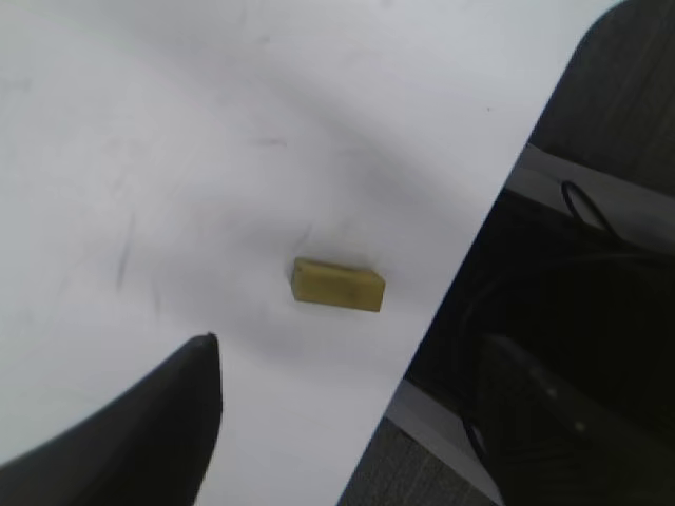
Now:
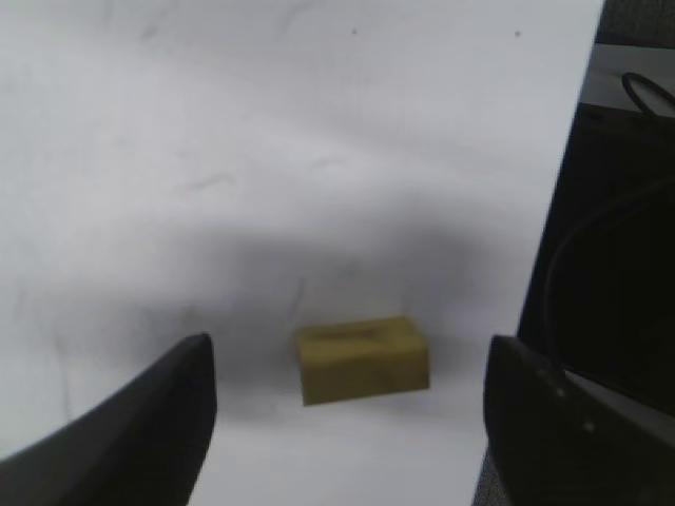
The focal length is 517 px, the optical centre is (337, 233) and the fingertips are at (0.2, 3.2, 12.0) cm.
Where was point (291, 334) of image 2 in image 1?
[292, 259]
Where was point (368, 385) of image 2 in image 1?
[341, 297]
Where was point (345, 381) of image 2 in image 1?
[327, 290]
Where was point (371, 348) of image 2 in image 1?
[349, 275]
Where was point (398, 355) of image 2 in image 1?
[365, 284]
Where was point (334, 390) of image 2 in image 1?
[318, 294]
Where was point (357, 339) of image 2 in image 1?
[339, 270]
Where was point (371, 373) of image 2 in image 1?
[345, 290]
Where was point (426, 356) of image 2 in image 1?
[383, 290]
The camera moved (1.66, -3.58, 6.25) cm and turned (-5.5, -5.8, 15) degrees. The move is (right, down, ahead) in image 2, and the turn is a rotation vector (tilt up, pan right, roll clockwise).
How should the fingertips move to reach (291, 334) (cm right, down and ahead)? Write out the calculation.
In image 1: (292, 259)
Lens distortion: small
Without the rotation = (292, 259) rotated by (5.5, 5.8, -15) degrees = (346, 214)
Shift in y = 214 - 334 = -120 px
Pixels from centre = 214 - 233 = -19 px
Depth = (focal length * move down - pixels from centre * move ahead) / shift = (517 * (-3.58) - (-19) * 6.25) / (-120) = (-1850.86 - (-118.75)) / (-120) = -1732.11 / (-120) = 14.4 cm
Right of the camera = (x - centre x) * depth / focal length = (291 - 337) * 14.4 / 517 = -1.3 cm
Down from the camera = (y - centre y) * depth / focal length = (334 - 233) * 14.4 / 517 = 2.8 cm
Offset = (right, down, depth) - fingertips = (-1.3, 2.8, 14.4) - (0.2, 3.2, 12.0) = (-1.5, -0.4, 2.4) cm
Between the fingers? no
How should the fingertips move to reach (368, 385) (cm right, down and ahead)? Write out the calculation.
In image 1: (341, 297)
Lens distortion: small
Without the rotation = (341, 297) rotated by (5.5, 5.8, -15) degrees = (403, 238)
Shift in y = 238 - 385 = -147 px
Pixels from centre = 238 - 233 = 5 px
Depth = (focal length * move down - pixels from centre * move ahead) / shift = (517 * (-3.58) - 5 * 6.25) / (-147) = (-1850.86 - 31.25) / (-147) = -1882.11 / (-147) = 12.8 cm
Right of the camera = (x - centre x) * depth / focal length = (368 - 337) * 12.8 / 517 = 0.8 cm
Down from the camera = (y - centre y) * depth / focal length = (385 - 233) * 12.8 / 517 = 3.8 cm
Offset = (right, down, depth) - fingertips = (0.8, 3.8, 12.8) - (0.2, 3.2, 12.0) = (0.6, 0.6, 0.8) cm
Between the fingers? yes
